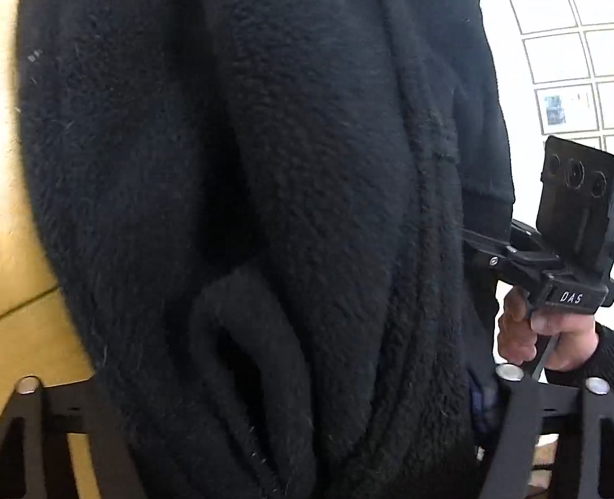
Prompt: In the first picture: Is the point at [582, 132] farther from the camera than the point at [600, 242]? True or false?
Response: true

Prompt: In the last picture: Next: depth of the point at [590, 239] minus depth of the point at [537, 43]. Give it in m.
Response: -0.947

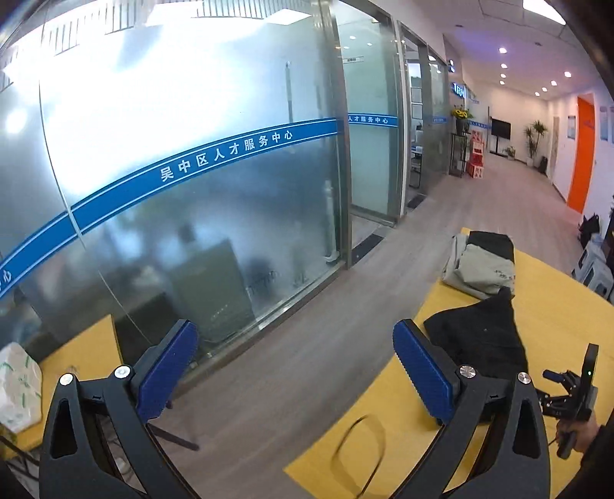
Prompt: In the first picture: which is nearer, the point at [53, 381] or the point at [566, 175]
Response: point at [53, 381]

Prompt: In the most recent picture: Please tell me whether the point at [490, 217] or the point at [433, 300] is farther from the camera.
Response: point at [490, 217]

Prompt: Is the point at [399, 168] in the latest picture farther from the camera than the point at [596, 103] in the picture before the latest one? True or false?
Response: true

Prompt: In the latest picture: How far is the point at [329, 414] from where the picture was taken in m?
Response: 1.065

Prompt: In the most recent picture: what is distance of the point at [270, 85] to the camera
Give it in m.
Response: 0.930

